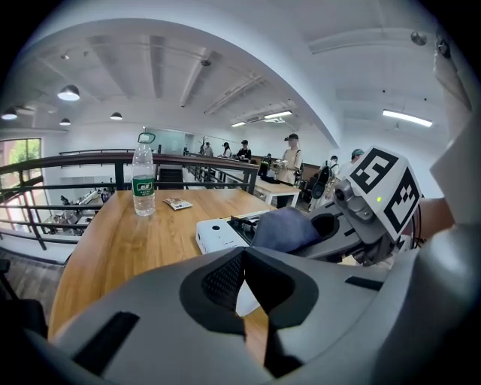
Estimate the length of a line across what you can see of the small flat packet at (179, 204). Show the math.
Real size ≈ 12.1 cm
Endpoints: (167, 204), (192, 204)
Size in the image = 192 - 167 = 25 px
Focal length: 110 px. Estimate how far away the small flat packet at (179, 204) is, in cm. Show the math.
Depth = focal length * real size / size in the image = 110 * 12.1 / 25 = 53.2 cm
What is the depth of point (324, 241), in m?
0.116
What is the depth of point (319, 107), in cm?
157.6
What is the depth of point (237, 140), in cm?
576.4
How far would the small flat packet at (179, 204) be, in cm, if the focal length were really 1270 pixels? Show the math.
Depth = focal length * real size / size in the image = 1270 * 12.1 / 25 = 614.7 cm
